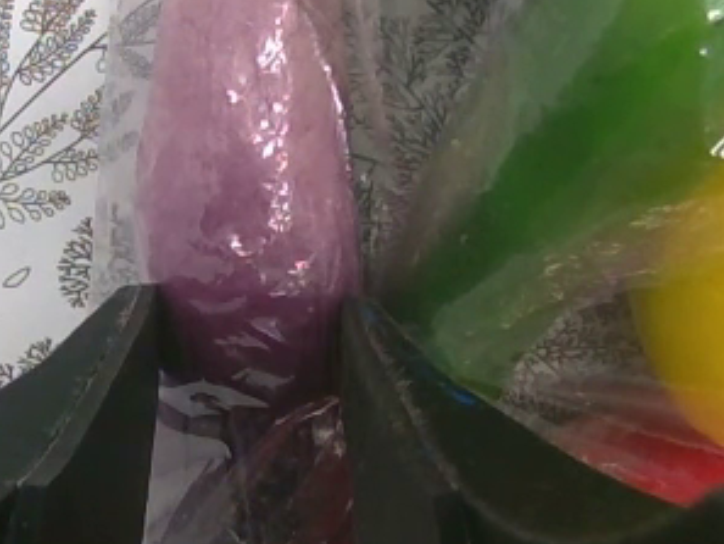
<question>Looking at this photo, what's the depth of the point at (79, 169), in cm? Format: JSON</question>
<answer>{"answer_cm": 17.2}</answer>
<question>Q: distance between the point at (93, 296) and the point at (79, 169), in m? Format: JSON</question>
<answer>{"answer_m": 0.026}</answer>
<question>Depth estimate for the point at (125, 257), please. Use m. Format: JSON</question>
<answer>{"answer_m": 0.179}</answer>
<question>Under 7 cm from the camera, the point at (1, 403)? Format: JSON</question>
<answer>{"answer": false}</answer>
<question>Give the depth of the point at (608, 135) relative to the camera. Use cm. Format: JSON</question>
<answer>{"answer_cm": 12.2}</answer>
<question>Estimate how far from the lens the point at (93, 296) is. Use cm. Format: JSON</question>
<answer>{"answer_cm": 18.3}</answer>
